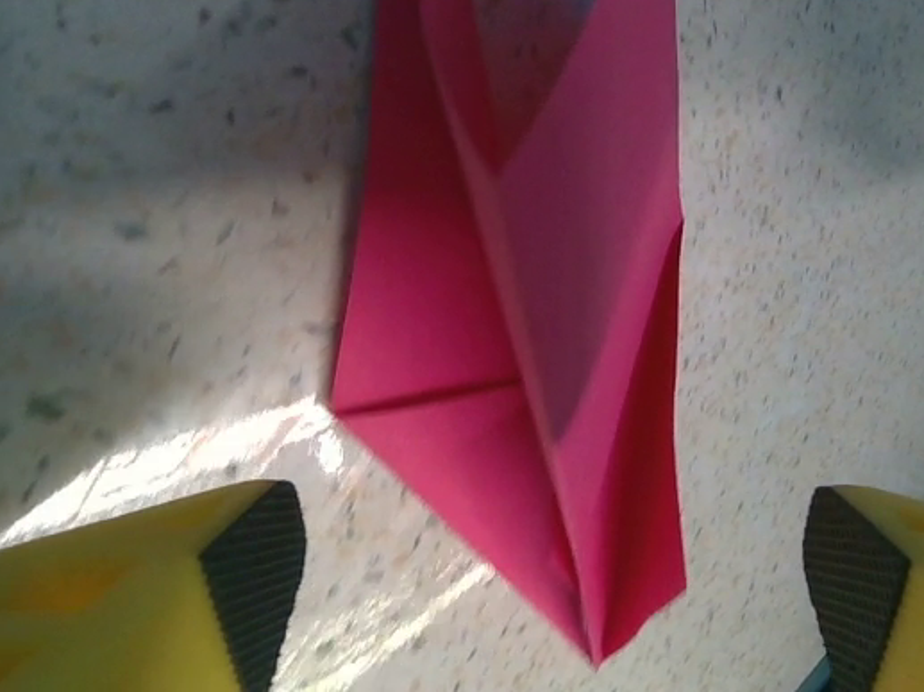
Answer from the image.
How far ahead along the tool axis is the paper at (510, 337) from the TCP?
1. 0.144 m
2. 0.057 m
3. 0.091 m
2. 0.057 m
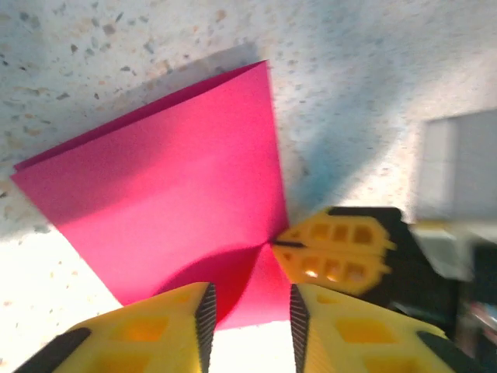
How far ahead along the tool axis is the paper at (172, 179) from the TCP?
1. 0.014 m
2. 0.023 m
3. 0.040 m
3. 0.040 m
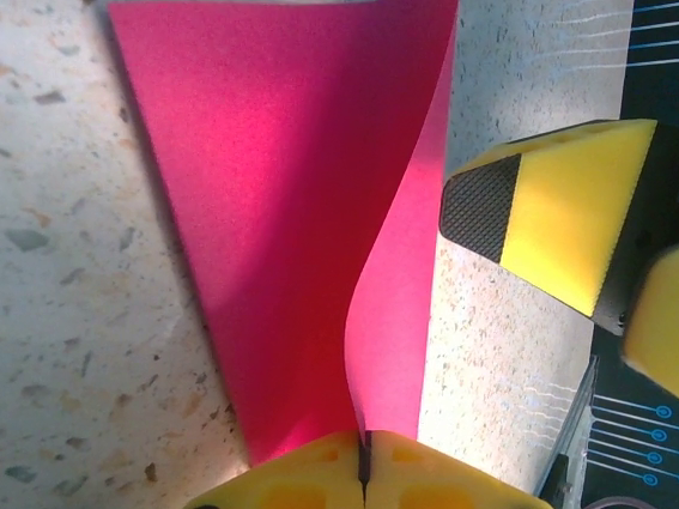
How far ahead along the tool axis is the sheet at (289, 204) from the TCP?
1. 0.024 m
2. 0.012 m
1. 0.024 m
